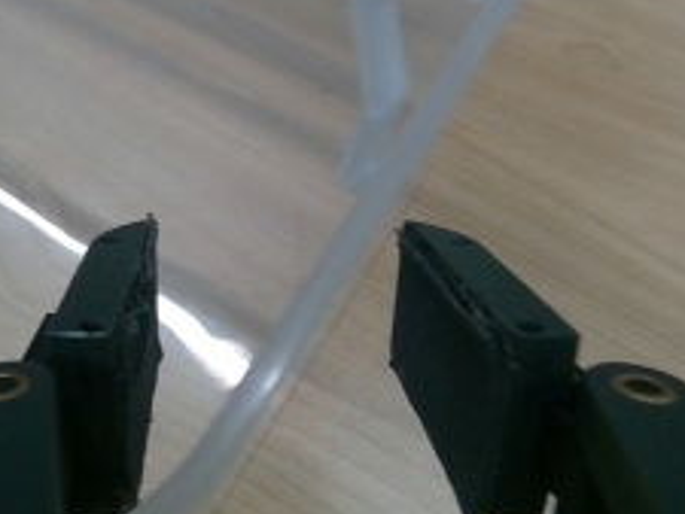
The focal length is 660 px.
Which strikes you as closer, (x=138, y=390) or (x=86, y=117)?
(x=138, y=390)

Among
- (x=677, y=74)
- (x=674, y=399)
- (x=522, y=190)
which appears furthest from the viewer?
(x=677, y=74)

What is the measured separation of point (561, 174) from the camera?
23.5cm

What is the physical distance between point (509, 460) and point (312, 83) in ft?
0.608

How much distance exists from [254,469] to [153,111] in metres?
0.127

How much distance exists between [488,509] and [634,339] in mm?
148

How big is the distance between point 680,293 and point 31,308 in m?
0.197

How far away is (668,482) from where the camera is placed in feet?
0.200

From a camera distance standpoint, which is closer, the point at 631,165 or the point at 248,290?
the point at 248,290

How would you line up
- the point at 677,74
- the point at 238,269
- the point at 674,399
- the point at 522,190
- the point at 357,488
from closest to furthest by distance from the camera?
the point at 674,399 → the point at 357,488 → the point at 238,269 → the point at 522,190 → the point at 677,74

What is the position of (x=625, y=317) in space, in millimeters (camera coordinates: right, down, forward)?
(82, 18, 214)

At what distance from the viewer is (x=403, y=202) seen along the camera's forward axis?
0.223 meters

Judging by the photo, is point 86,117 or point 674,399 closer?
point 674,399

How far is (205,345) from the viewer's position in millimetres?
195

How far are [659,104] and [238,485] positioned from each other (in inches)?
7.58

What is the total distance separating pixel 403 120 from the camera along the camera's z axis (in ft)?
0.778

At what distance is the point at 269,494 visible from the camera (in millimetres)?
180

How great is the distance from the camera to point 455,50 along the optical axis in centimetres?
25.4

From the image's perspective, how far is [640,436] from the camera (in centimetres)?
6.6

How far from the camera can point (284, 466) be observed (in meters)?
0.184

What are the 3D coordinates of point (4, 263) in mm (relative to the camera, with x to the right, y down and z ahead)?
(-108, 2, 198)

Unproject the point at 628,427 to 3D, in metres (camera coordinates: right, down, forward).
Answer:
(0.026, 0.016, 0.067)

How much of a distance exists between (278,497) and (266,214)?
0.086 metres
